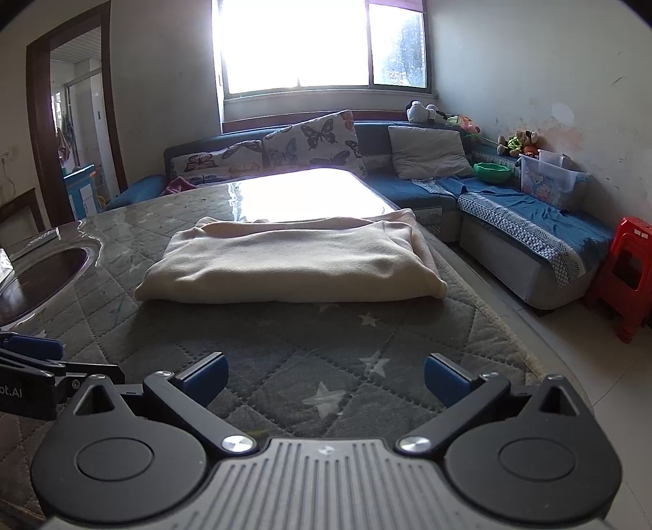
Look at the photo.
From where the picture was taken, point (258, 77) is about two hundred twenty-seven centimetres away.
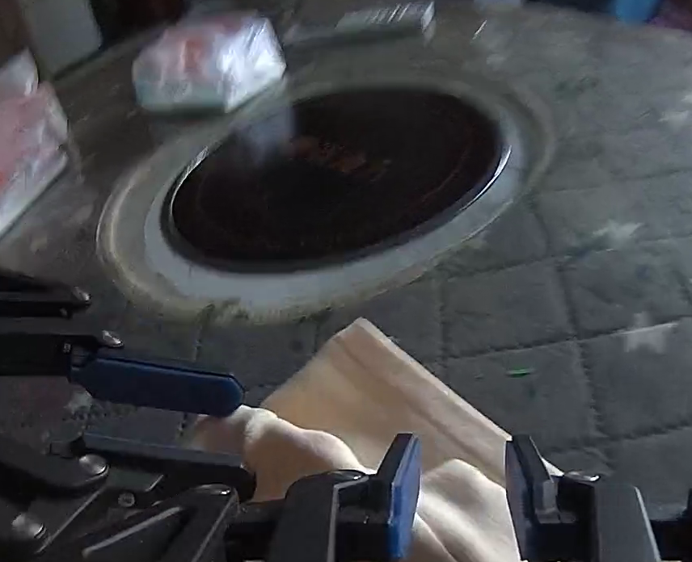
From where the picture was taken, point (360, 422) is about twenty-two centimetres away.
